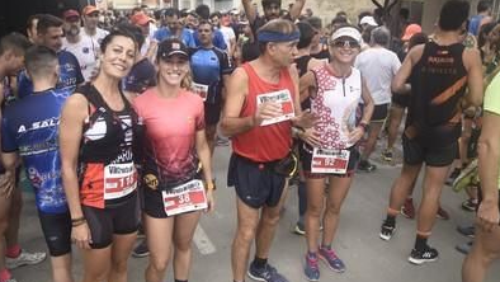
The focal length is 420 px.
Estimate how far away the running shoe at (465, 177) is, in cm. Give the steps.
Opposite edges: (452, 185), (478, 160)
Physical span across the view ≈ 29.2 cm
Span in pixels = sqrt((478 - 452)^2 + (185 - 160)^2) = 36 px
Depth = focal length * physical span / span in pixels = 420 * 29.2 / 36 = 340.7 cm
